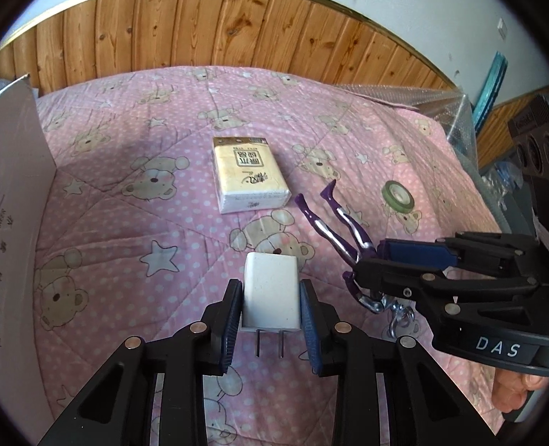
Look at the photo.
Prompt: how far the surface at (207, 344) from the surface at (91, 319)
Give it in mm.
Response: 97 mm

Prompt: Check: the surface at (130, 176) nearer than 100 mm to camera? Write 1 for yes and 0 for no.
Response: 0

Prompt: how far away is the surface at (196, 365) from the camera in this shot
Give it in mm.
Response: 58 mm

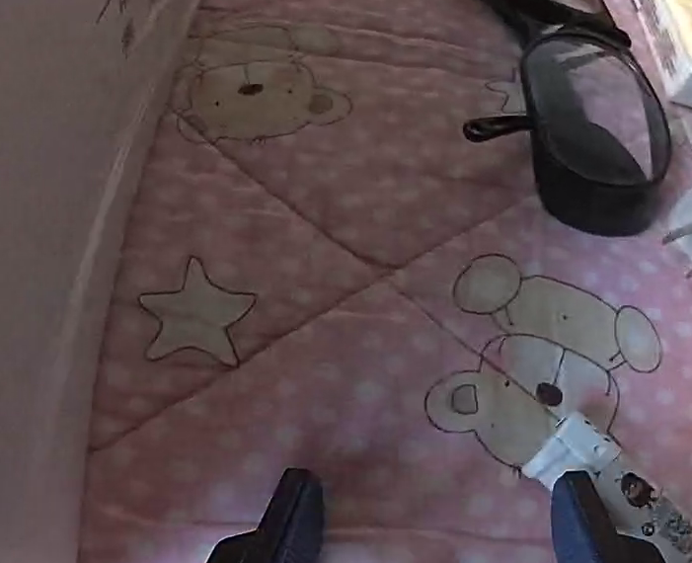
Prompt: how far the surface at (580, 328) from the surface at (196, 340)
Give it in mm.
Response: 96 mm

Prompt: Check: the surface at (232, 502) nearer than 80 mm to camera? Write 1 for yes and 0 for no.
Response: 0

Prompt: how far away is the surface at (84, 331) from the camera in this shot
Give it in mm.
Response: 120 mm

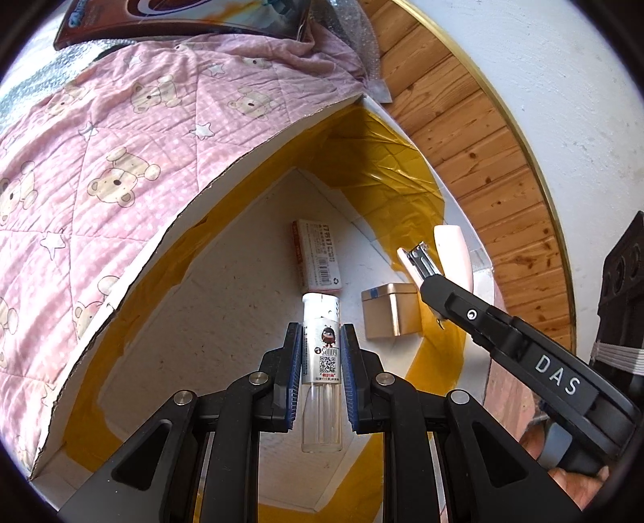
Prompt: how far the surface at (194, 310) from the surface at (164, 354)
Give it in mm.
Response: 41 mm

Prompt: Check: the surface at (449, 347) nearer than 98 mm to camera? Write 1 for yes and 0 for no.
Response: 0

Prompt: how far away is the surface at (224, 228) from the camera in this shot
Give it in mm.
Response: 194 mm

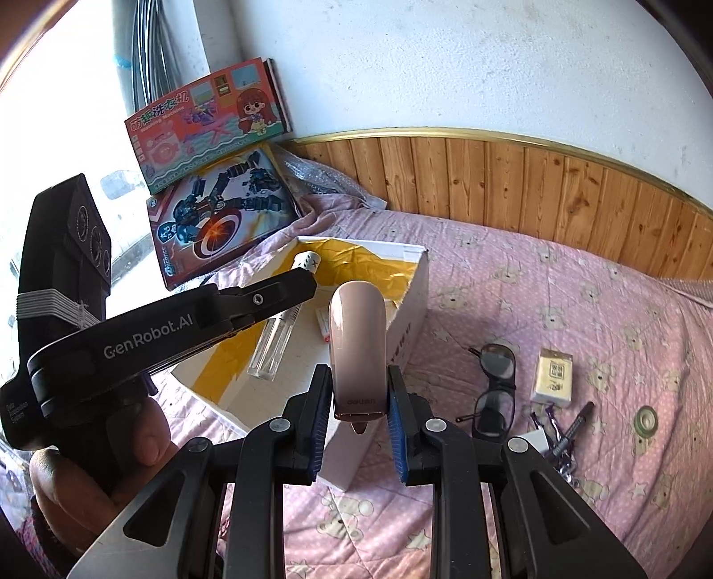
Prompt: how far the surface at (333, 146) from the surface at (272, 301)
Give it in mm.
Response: 730 mm

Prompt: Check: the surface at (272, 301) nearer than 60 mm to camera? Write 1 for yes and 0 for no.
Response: 0

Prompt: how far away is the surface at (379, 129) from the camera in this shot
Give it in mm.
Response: 592 mm

